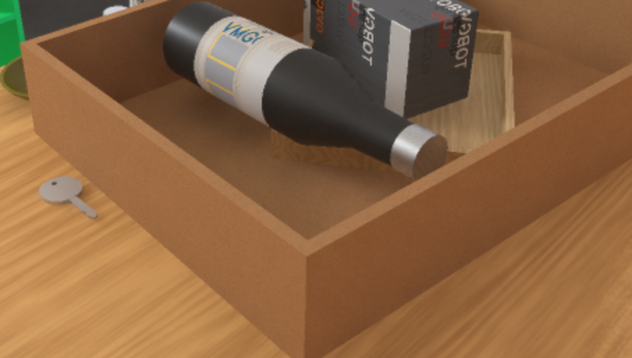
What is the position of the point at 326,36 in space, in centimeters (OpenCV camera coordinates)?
(0.8, -11.3, 69.8)

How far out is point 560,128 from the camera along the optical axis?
53.6cm

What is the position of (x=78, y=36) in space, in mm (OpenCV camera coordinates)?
(-172, -103, 615)

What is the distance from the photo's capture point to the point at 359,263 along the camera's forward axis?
45.1 centimetres

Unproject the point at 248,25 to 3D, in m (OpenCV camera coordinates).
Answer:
(-0.047, -0.107, 0.604)

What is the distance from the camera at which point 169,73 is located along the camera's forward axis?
2.265ft

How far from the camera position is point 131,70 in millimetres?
662

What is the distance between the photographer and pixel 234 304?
491mm

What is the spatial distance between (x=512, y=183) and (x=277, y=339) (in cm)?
16.7

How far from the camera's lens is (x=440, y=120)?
2.142 feet

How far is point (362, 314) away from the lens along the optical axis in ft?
1.557

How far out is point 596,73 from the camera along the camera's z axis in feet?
2.376

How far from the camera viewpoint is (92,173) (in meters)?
0.578
